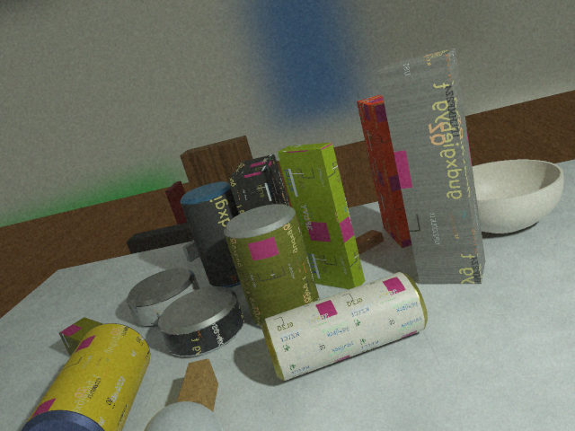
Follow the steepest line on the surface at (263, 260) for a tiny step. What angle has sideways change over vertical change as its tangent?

about 0°

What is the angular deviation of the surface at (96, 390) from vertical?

about 44°

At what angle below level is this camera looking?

about 19°

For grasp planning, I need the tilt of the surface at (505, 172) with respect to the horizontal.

about 81°

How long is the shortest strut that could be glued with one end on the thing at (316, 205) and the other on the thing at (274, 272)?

about 1.8 centimeters

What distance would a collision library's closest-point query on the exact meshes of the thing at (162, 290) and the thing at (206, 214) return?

about 1.5 centimeters

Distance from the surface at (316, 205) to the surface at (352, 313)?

about 14.1 centimeters

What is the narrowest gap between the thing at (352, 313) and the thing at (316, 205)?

about 6.5 centimeters

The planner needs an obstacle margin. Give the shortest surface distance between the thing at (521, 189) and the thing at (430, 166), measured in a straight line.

about 2.7 centimeters

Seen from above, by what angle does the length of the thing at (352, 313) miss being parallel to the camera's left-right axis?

about 12°

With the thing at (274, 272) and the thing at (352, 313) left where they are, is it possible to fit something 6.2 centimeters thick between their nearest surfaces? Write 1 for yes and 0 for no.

0

